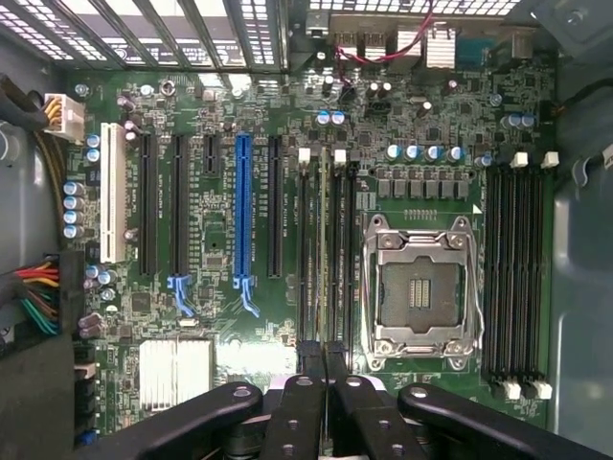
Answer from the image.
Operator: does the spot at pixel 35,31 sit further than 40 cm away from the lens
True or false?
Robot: false
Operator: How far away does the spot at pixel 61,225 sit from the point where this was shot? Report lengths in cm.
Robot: 24.3 cm
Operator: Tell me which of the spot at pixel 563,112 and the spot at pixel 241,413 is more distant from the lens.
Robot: the spot at pixel 563,112
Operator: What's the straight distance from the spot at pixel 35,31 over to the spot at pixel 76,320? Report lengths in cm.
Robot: 16.6 cm
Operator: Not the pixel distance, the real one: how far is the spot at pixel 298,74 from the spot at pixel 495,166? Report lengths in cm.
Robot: 14.4 cm
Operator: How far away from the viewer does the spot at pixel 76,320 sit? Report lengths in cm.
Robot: 23.6 cm
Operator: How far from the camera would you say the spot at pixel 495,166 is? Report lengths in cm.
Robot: 24.8 cm
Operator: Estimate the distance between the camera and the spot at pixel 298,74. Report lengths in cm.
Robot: 24.8 cm
